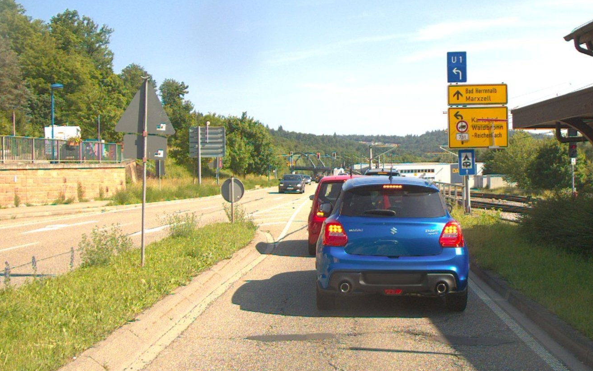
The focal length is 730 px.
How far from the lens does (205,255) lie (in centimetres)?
1166

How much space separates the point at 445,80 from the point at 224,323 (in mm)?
15667

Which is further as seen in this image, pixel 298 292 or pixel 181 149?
pixel 181 149

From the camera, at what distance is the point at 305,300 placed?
897 cm

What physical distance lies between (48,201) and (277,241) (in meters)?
17.3

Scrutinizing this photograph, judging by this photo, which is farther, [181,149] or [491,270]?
[181,149]

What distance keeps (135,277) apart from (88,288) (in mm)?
913

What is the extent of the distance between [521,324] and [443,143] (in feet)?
47.8

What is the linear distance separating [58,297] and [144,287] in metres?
1.07

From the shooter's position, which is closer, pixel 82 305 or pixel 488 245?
pixel 82 305

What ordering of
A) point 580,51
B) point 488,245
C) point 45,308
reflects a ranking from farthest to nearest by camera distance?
point 580,51 > point 488,245 > point 45,308

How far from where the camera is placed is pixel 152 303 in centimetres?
783

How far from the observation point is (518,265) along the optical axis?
33.8ft

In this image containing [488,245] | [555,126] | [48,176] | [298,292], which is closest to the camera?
[298,292]

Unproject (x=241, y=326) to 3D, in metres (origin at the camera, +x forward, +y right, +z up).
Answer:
(7.52, -0.57, -1.37)

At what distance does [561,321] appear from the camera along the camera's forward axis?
7.04 meters

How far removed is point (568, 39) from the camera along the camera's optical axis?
15291 millimetres

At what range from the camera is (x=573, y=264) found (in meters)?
10.5

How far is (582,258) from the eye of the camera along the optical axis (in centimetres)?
1118

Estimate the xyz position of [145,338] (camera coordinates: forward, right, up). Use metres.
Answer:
(6.68, -1.36, -1.32)

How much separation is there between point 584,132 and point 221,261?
27.6 feet

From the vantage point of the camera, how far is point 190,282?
31.2 ft

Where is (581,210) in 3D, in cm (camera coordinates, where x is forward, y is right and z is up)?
(1167, 468, -40)
